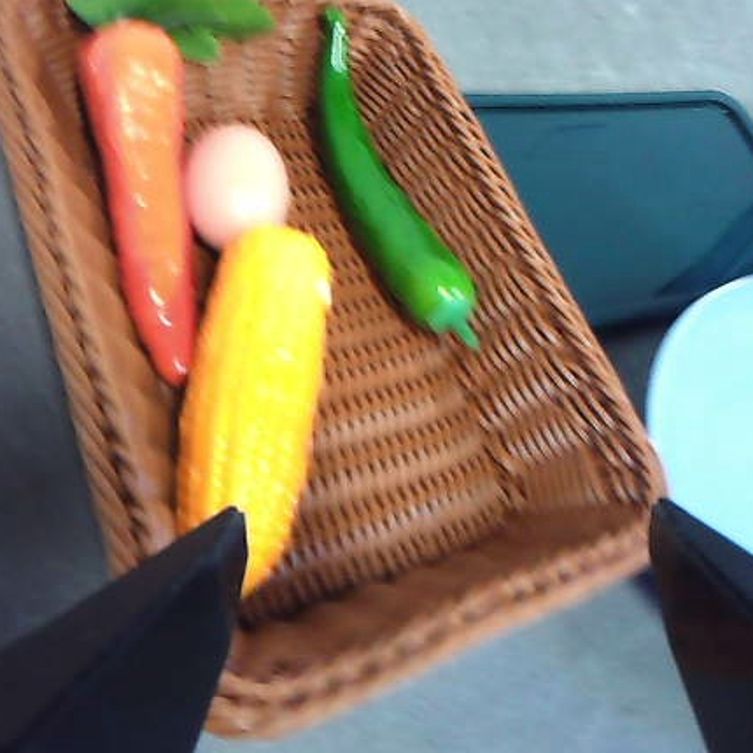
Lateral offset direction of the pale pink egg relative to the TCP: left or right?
Left.
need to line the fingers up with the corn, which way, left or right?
Left.
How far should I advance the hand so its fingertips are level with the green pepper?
26.1 cm.
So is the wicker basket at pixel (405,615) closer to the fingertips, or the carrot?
The wicker basket.
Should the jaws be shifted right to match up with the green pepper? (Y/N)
N.
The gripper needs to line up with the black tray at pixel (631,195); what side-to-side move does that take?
Right by 11.2 cm.
